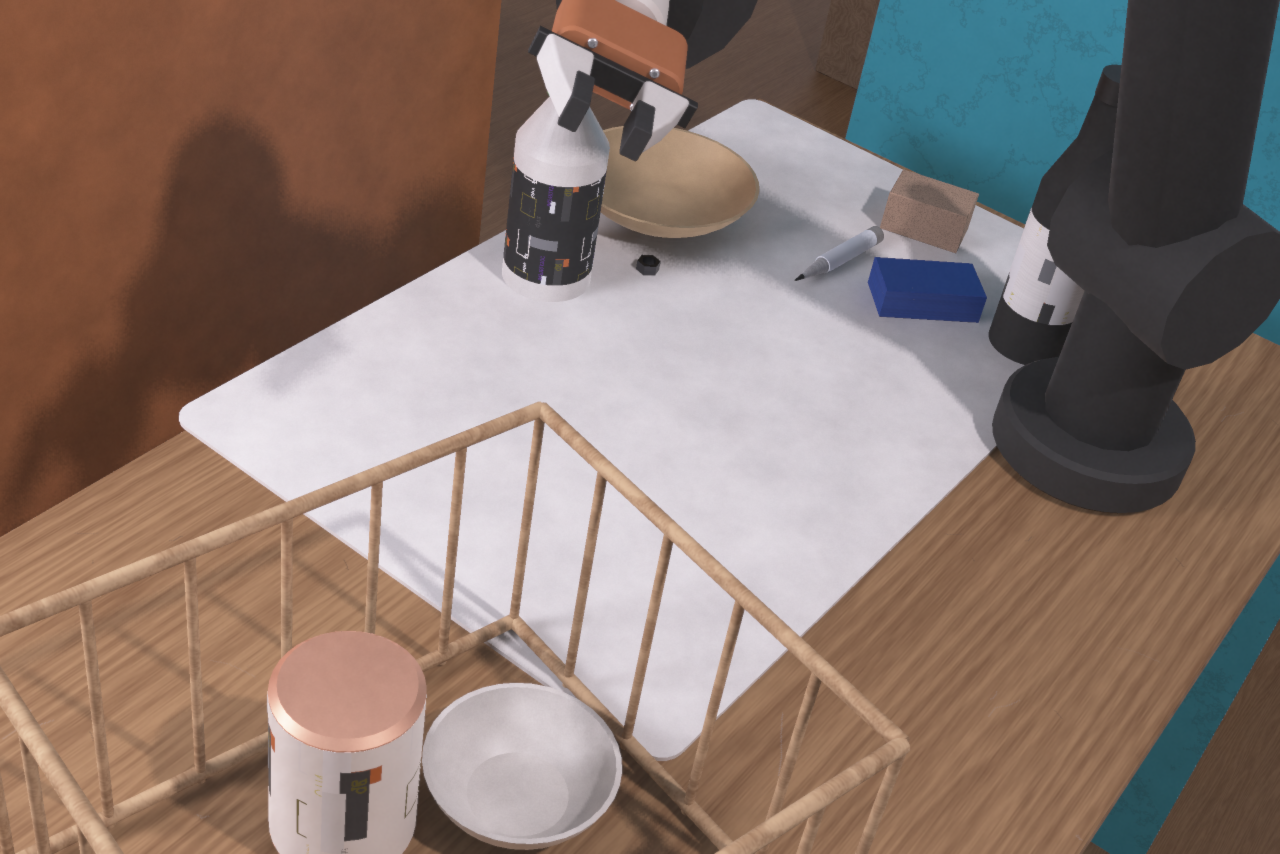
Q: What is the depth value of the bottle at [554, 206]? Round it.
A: 116 cm.
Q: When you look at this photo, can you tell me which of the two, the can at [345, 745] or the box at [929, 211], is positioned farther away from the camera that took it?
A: The box.
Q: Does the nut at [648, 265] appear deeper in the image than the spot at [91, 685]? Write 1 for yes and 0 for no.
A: 1
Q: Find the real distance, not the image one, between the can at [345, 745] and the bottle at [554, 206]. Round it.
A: 52 cm.
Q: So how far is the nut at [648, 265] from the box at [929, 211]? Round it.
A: 25 cm.
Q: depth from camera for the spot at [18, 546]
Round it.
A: 96 cm.
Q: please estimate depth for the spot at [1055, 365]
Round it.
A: 118 cm.
